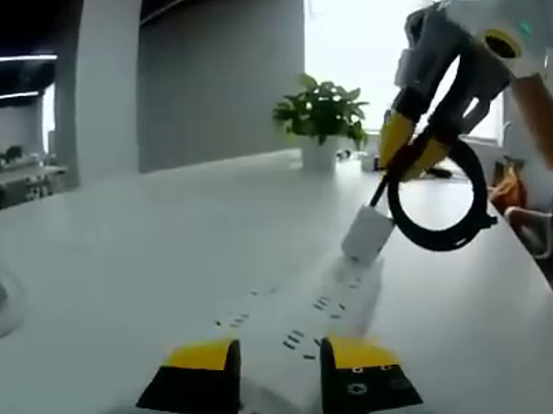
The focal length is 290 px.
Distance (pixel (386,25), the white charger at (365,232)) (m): 2.336
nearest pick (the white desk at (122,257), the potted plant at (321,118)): white desk
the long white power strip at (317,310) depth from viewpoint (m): 0.230
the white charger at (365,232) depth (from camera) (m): 0.292
